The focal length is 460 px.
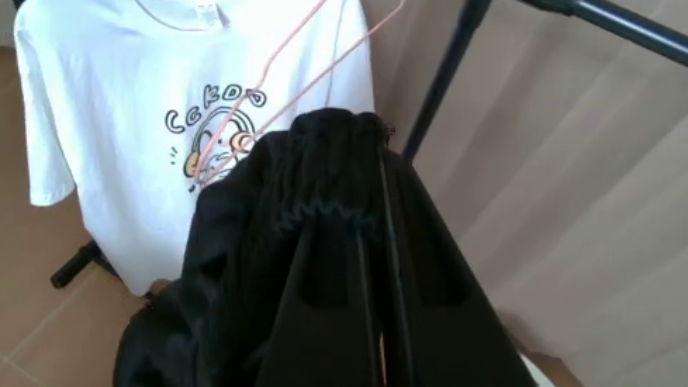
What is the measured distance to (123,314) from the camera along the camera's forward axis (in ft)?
4.289

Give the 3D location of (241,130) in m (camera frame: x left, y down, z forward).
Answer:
(0.172, -0.107, 0.777)

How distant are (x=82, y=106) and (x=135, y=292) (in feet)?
1.947

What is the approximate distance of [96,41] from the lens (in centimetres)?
55.0

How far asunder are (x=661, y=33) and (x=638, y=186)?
62.4 centimetres

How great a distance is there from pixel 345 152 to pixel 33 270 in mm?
1545

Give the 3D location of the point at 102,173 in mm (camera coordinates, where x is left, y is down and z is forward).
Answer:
(373, -30, 703)

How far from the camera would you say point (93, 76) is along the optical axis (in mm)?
585

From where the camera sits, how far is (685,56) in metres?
0.346

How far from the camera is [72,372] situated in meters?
1.201

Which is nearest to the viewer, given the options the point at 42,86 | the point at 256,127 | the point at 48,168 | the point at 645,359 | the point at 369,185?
the point at 369,185

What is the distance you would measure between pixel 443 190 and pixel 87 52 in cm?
88.6

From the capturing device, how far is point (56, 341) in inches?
48.62

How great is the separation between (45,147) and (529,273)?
3.534 ft

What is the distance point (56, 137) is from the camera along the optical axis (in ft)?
2.077

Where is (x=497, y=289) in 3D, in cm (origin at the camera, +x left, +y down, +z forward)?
(-42.5, 26.4, 128.8)

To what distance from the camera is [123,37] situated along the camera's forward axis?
556 mm

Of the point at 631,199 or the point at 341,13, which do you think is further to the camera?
the point at 631,199

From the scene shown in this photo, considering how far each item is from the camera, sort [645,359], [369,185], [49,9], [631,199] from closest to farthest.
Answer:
[369,185] → [49,9] → [631,199] → [645,359]

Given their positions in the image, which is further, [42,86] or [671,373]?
[671,373]

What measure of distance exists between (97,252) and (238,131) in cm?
88.5

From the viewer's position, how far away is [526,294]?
1255 mm

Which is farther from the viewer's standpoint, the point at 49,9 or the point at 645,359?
the point at 645,359
